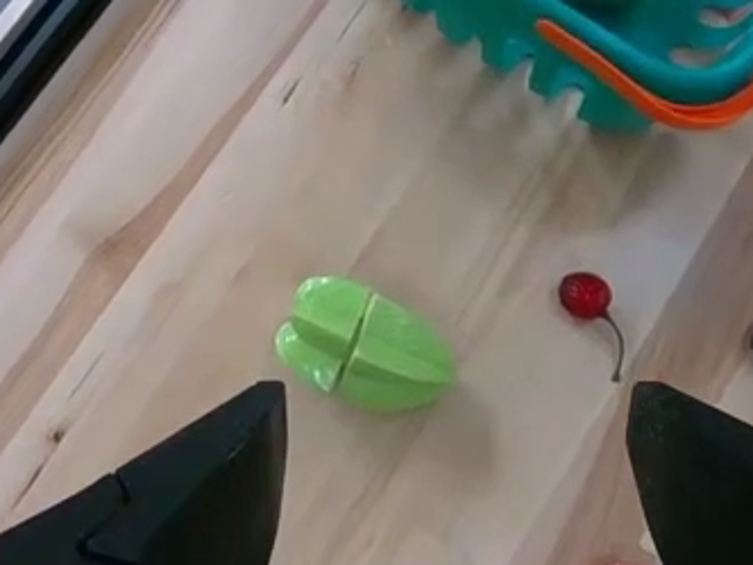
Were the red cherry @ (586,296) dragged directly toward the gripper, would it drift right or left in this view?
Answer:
Left.
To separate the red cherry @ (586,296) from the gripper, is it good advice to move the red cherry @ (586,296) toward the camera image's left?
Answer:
No.
